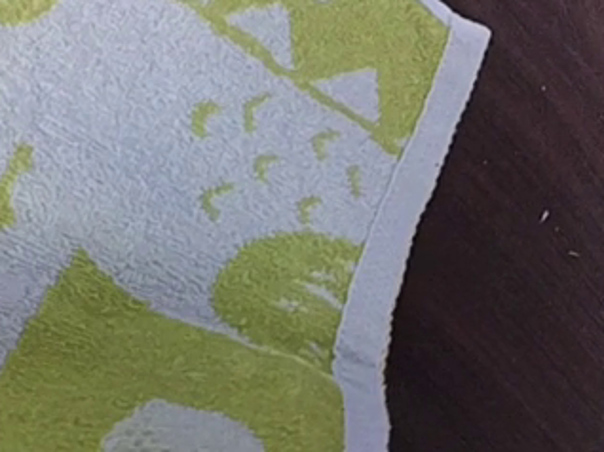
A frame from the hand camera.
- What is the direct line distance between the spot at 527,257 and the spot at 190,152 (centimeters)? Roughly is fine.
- roughly 13 centimeters
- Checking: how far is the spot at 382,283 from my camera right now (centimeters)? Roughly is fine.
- roughly 19 centimeters
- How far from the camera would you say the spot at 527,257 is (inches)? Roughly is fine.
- roughly 9 inches
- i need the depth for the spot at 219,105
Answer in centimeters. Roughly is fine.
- roughly 17 centimeters
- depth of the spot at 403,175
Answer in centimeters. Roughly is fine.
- roughly 20 centimeters
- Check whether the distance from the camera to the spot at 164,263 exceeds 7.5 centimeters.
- yes
